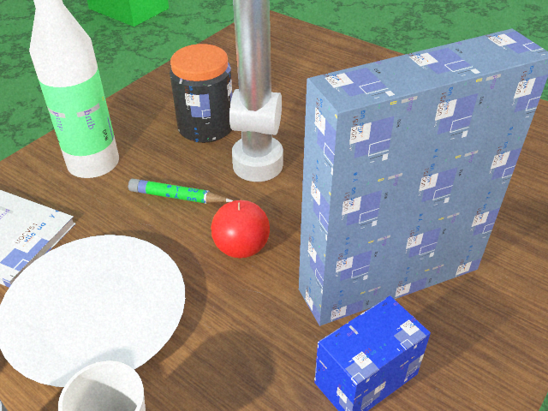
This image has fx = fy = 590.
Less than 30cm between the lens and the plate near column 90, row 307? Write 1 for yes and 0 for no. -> 0
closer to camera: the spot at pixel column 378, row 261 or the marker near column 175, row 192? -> the spot at pixel column 378, row 261
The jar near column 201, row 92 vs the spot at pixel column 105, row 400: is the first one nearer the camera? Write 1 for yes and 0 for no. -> 0
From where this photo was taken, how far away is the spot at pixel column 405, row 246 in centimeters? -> 60.8cm
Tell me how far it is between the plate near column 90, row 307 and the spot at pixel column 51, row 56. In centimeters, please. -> 30.2cm
